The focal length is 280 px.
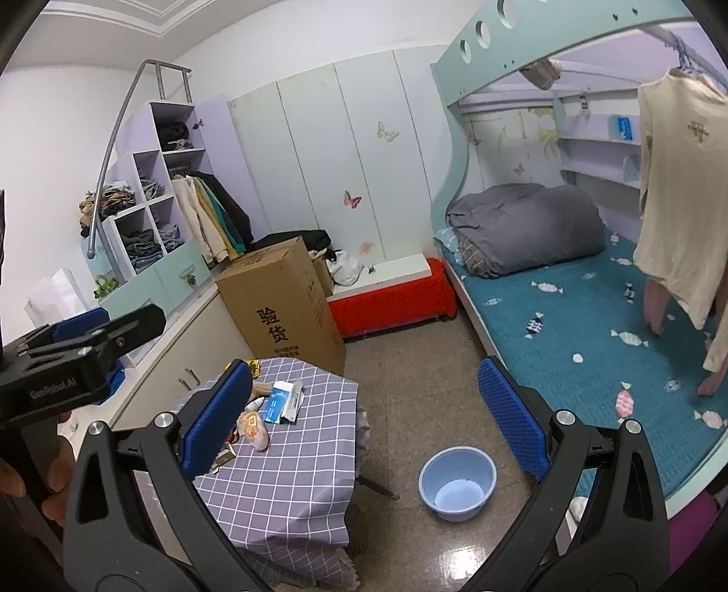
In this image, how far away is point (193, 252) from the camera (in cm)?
131.1

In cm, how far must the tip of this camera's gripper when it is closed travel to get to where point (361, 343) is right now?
179.3

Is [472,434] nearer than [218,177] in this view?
Yes

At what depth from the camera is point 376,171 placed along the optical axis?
1.750 m

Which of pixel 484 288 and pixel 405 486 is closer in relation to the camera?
pixel 405 486

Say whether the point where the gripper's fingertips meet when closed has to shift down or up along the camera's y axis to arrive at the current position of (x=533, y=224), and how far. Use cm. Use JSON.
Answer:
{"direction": "up", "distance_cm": 31.7}

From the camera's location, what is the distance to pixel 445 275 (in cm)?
182.8

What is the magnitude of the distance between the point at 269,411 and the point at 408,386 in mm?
1009

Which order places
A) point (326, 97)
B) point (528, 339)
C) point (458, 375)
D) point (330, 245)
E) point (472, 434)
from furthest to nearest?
1. point (330, 245)
2. point (326, 97)
3. point (458, 375)
4. point (472, 434)
5. point (528, 339)

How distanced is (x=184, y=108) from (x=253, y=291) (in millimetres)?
1400

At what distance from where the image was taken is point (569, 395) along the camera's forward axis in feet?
2.030

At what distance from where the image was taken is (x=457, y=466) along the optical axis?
2.631 feet

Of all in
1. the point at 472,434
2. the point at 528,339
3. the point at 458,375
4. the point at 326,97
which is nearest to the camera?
the point at 528,339

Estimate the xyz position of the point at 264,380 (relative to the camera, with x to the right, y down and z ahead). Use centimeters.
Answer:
(-27.8, 27.1, 68.9)

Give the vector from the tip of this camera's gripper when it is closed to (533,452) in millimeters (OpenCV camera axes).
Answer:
(48, 15, -68)

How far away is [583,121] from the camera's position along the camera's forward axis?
1.206 metres

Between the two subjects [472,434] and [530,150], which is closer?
[472,434]

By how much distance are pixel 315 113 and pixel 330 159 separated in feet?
1.122

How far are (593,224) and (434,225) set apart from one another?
106.4 cm

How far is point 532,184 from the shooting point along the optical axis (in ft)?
5.412

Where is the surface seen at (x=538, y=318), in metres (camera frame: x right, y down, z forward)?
(0.684, 0.151, 0.965)

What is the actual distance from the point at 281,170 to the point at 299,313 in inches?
39.49

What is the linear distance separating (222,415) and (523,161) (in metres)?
2.144

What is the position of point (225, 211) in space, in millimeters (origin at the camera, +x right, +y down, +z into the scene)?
(-840, -412, 1484)

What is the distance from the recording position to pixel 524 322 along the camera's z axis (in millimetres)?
978

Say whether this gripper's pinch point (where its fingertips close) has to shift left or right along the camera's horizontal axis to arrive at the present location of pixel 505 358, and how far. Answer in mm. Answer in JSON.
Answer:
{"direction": "right", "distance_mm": 479}

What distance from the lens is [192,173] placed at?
1524mm
